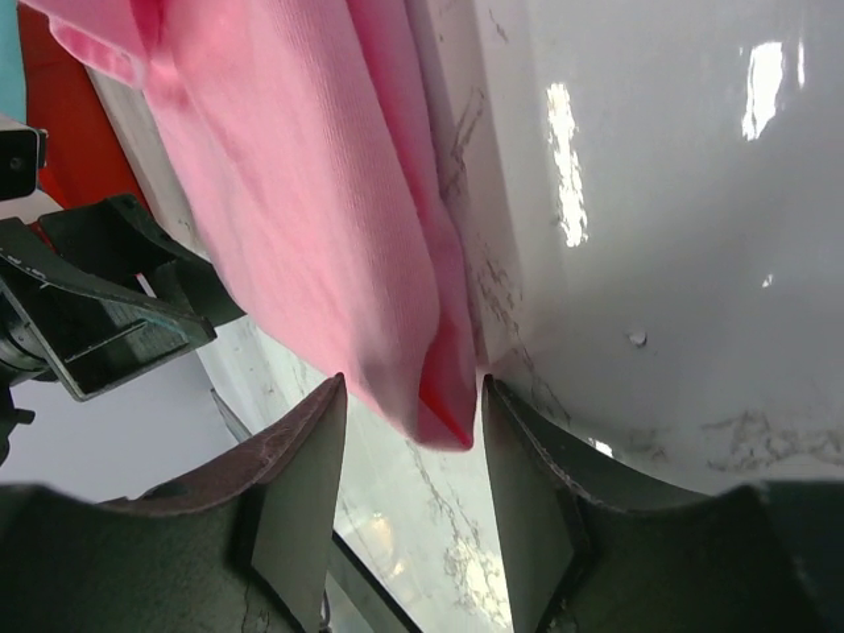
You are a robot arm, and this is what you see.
1. What distance along the pointing axis separates the jaws from the pink cloth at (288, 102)? (Unit: centimetres)
2.9
2. Gripper pointing at the pink cloth with under 4 cm of offset from its axis? (Y/N)
N.
